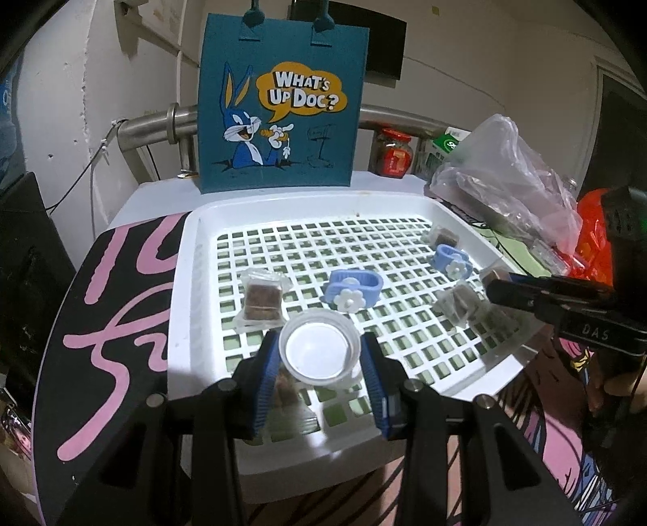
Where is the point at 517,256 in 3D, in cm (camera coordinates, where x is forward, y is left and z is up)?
(30.0, -31.0, 2.6)

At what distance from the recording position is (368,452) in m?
0.085

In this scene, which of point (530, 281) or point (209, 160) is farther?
point (209, 160)

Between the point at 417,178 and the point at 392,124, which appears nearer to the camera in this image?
the point at 392,124

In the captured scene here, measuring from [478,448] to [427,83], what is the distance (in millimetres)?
2064

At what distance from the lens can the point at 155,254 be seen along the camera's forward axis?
22.1cm

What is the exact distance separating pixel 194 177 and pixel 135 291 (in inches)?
11.68

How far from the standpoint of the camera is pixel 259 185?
0.378 m

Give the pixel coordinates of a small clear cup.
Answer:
(320, 351)

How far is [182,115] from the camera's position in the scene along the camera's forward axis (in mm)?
326

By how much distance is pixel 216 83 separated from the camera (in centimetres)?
25.6

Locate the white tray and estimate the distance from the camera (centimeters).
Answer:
(184, 283), 15.1 centimeters

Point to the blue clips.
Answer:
(352, 287)

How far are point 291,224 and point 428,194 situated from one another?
1.026ft

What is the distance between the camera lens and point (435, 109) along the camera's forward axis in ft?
4.830

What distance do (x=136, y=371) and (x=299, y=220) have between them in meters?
0.219

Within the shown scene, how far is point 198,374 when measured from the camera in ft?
0.372

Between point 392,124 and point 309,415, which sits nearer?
point 309,415

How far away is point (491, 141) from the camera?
0.305 m

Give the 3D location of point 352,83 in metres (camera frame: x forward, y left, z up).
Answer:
(0.313, -0.052, 0.307)
